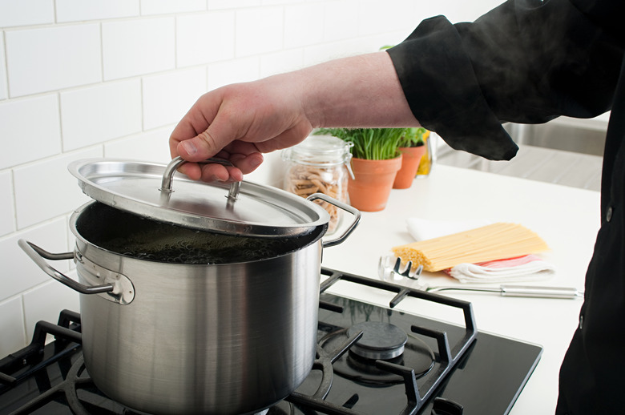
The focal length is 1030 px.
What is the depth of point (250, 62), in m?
1.461
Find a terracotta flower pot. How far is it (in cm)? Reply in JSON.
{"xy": [372, 183], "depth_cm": 159.3}
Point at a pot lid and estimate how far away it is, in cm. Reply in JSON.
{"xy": [195, 198], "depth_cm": 102.5}
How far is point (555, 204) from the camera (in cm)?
167.7
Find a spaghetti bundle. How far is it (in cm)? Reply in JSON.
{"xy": [473, 247], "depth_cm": 141.8}
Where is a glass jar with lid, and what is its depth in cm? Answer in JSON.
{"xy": [320, 171], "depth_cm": 148.8}
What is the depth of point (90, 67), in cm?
120.0
